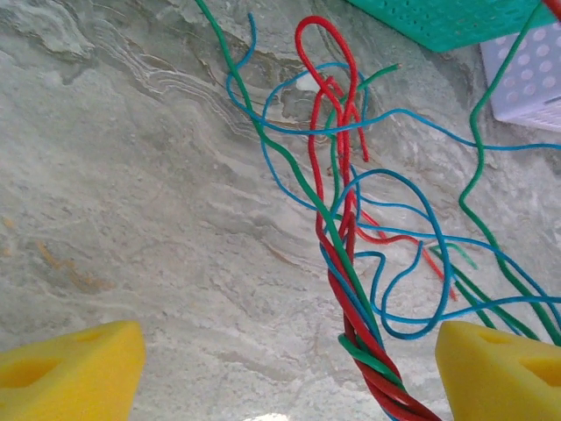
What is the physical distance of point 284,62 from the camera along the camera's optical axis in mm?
210

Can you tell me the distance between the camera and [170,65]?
0.562 feet

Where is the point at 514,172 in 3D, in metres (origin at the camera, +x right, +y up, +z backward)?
(0.237, 0.040, -0.351)

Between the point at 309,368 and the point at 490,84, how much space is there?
324 millimetres

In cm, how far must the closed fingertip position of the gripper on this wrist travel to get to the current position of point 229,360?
8.6

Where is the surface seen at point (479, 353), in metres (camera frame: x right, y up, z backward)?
(0.042, -0.031, -0.074)

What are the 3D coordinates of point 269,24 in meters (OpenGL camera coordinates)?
(-0.009, 0.114, -0.209)

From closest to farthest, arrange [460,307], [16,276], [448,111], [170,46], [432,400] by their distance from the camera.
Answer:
[16,276], [170,46], [432,400], [460,307], [448,111]

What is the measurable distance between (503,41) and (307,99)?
0.243 m

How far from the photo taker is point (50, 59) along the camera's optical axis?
143 mm

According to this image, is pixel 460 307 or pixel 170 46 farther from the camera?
pixel 460 307

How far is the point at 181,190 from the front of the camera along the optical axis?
6.50 inches

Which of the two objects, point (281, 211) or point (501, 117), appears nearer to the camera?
point (281, 211)

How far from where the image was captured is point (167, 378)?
14.9 centimetres

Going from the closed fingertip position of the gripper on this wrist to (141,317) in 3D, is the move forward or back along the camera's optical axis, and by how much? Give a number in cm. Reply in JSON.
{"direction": "forward", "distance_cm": 5.5}

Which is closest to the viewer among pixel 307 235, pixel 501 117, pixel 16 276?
pixel 16 276

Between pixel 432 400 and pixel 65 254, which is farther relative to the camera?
pixel 432 400

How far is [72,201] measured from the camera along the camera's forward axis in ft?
0.460

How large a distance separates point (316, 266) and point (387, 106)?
0.137 metres

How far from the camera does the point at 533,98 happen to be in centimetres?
30.8

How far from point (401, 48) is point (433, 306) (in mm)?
205

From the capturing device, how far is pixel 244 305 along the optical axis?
0.173 meters

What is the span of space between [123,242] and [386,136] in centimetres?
19.0

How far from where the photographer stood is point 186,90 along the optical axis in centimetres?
17.4

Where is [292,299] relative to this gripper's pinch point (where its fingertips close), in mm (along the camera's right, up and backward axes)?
(3, -13, -96)

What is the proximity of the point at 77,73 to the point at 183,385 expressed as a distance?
0.476 ft

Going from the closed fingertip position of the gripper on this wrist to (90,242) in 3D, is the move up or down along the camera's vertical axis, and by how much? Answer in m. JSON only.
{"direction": "up", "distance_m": 0.022}
